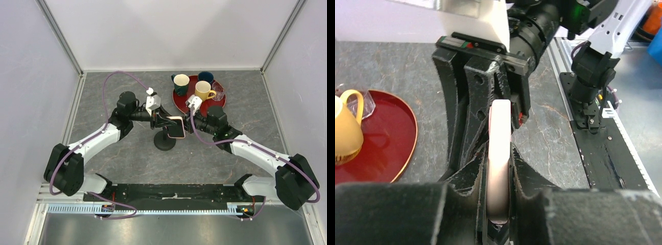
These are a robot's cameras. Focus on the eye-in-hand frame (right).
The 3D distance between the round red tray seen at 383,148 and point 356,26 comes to forty-nine centimetres.
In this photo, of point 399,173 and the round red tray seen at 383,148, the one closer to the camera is point 399,173.
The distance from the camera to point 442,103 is forty-nine centimetres.
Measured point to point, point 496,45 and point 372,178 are thirty-six centimetres apart.
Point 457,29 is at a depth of fifteen centimetres.
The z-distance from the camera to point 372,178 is thirty-seven centimetres.
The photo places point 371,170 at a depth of thirty-seven centimetres.
